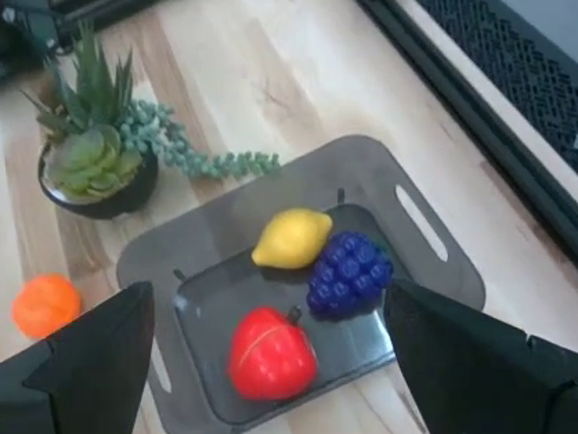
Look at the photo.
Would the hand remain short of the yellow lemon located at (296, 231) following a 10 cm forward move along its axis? Yes.
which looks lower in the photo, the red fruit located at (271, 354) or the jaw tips The red fruit located at (271, 354).
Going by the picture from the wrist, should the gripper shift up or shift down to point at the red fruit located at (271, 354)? Down.
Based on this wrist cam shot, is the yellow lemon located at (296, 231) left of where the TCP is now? No.
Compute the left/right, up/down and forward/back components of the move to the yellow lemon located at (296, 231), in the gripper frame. Right by 3.8 cm; down by 6.5 cm; forward by 20.2 cm.
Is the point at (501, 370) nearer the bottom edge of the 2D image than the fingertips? Yes.
